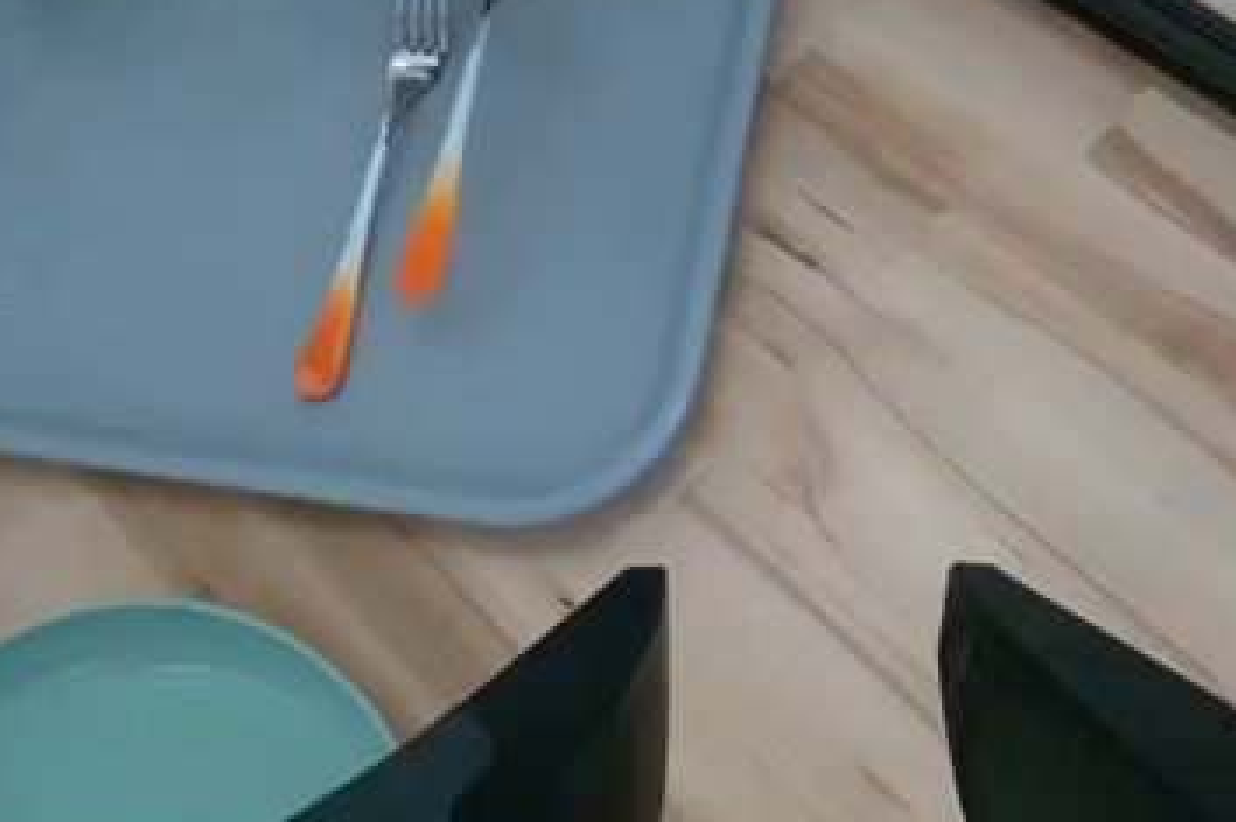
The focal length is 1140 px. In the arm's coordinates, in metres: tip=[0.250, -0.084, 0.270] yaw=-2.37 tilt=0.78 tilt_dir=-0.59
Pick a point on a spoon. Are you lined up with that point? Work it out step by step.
Spoon: at (460, 103)
Going straight down, the gripper lands at: (914, 815)
Error right in the image ≈ -0.169 m
Error up in the image ≈ 0.289 m
Image right, in the arm's axes = (cos(yaw), sin(yaw)) = (cos(-2.37), sin(-2.37)) = (-0.717, -0.697)
Image up, in the arm's axes = (-sin(yaw), cos(yaw)) = (0.697, -0.717)
Move = error right × image right + error up × image up = -0.169 × (-0.717, -0.697) + 0.289 × (0.697, -0.717) = (0.323, -0.089) m
Target = tip + move = (0.250, -0.084) + (0.323, -0.089) = (0.573, -0.173) m
Distance to move = √(0.323² + (-0.089)²) = 0.335 m
Lined up (within 0.02 m)? 0.335 ≥ 0.02, so no
